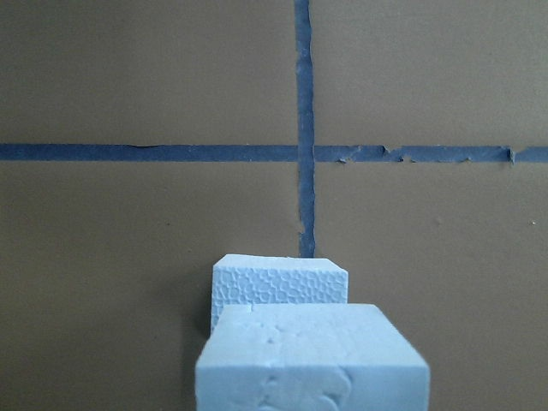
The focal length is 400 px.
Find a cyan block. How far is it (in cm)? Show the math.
Pixel: (244, 278)
Opposite edges: (212, 293), (339, 267)
Size in pixels = √((339 - 212)² + (293 - 267)²) = 130 px
Physical size ≈ 5.9 cm
Distance = focal length × physical size / size in pixels = 400 × 5.9 / 130 = 18.2 cm
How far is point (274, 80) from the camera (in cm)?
23.4
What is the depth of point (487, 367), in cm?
23.5
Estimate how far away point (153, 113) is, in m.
0.230
